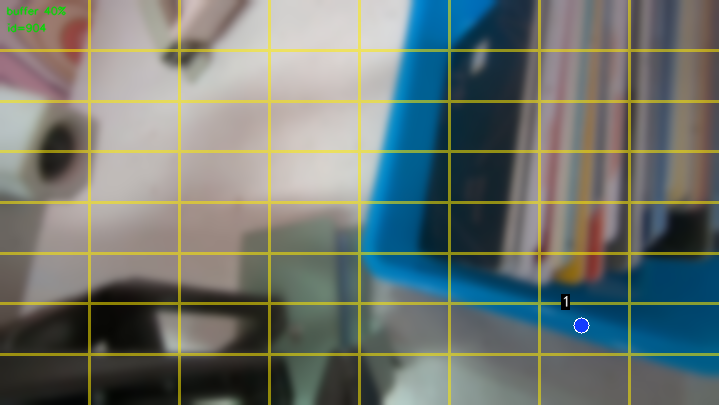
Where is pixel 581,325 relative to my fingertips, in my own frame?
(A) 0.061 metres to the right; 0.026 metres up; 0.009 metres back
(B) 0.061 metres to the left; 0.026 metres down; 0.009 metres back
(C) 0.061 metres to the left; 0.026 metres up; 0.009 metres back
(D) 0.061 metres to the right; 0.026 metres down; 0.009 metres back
(A) 0.061 metres to the right; 0.026 metres up; 0.009 metres back
